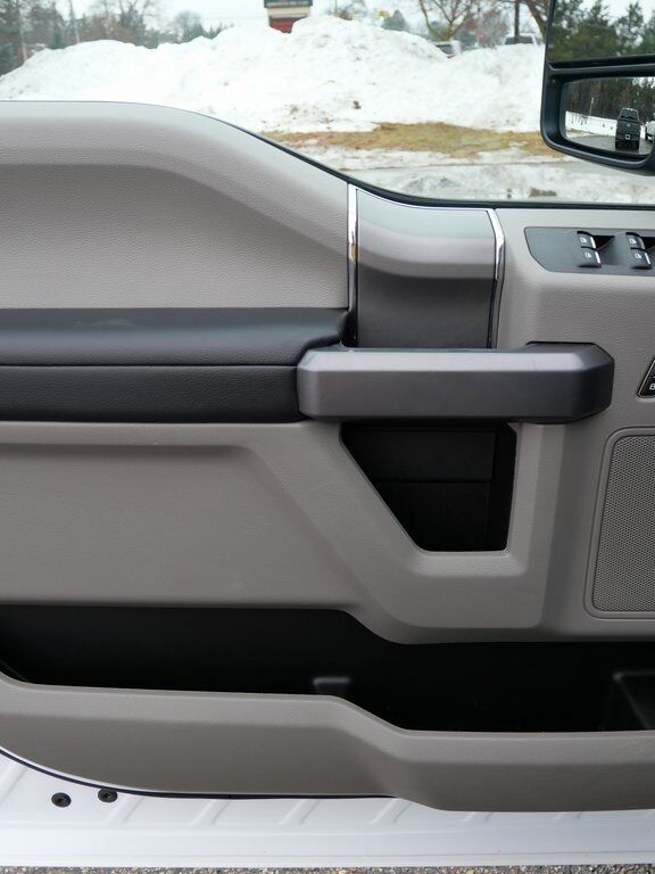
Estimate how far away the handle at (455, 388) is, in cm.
67.2
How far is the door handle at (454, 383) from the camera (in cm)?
67.2
